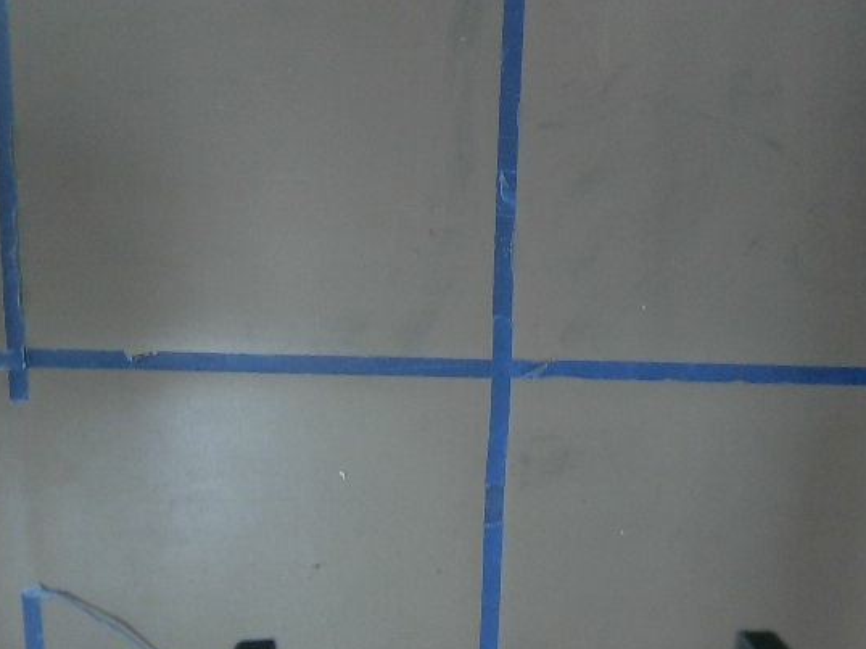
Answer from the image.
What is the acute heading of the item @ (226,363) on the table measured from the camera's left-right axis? Approximately 1 degree.
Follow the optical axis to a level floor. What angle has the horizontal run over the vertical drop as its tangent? Approximately 6 degrees.
